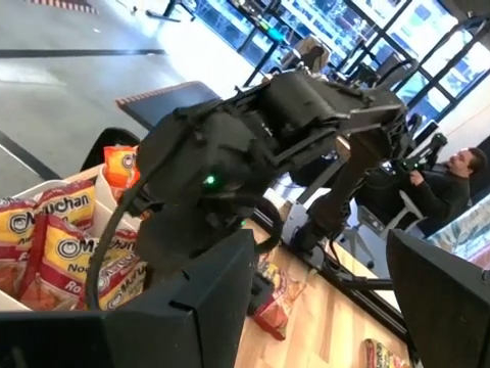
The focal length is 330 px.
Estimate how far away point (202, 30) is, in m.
4.114
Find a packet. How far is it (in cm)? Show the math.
Position in the image: (65, 202)
Opposite edges: (38, 205), (94, 205)
Apparent size = 94 - 38 = 56 px
True size ≈ 6.0 cm
Depth = focal length · true size / apparent size = 330 · 6.0 / 56 = 35.4 cm
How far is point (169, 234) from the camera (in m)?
0.269
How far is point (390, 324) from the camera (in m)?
0.817
